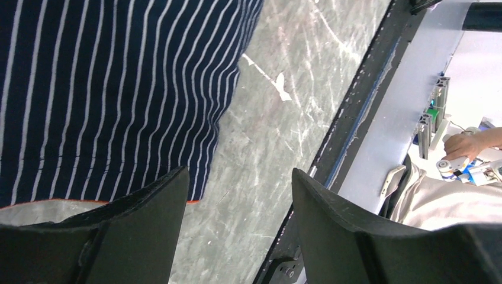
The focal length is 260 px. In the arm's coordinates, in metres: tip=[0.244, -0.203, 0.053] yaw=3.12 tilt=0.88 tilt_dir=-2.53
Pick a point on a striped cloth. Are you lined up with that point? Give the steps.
Striped cloth: at (119, 70)
Where the gripper would land if lowered vertically: (203, 153)
Offset right in the picture: about -0.045 m
Offset up in the picture: about 0.059 m
Picture right, in the arm's axes = (cos(yaw), sin(yaw)) = (cos(3.12), sin(3.12)) = (-1.000, 0.022)
Picture up, in the arm's axes = (-sin(yaw), cos(yaw)) = (-0.022, -1.000)
Move = offset right * picture right + offset up * picture up = -0.045 * (-1.000, 0.022) + 0.059 * (-0.022, -1.000) = (0.044, -0.060) m
New position = tip + move = (0.244, -0.203) + (0.044, -0.060) = (0.288, -0.263) m
Length of the move = sqrt(0.044^2 + (-0.060)^2) = 0.074 m
Lined up (within 0.02 m)? 0.074 >= 0.02, so no
